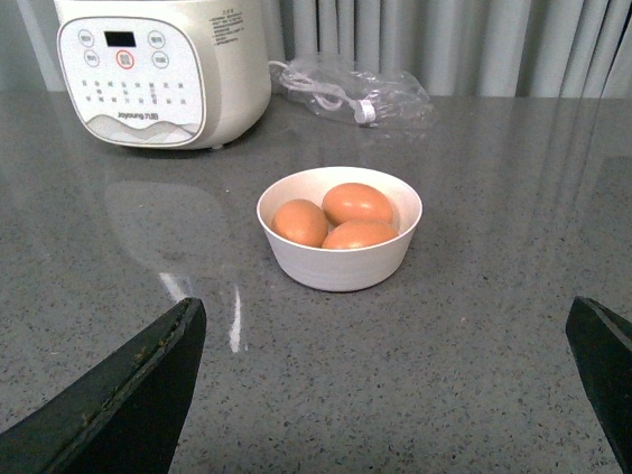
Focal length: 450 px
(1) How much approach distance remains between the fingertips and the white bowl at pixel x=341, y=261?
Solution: The white bowl at pixel x=341, y=261 is 0.153 meters ahead.
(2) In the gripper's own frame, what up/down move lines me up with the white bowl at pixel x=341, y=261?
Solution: Move 0.099 meters down.
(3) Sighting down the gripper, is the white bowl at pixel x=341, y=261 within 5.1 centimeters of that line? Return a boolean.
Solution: false
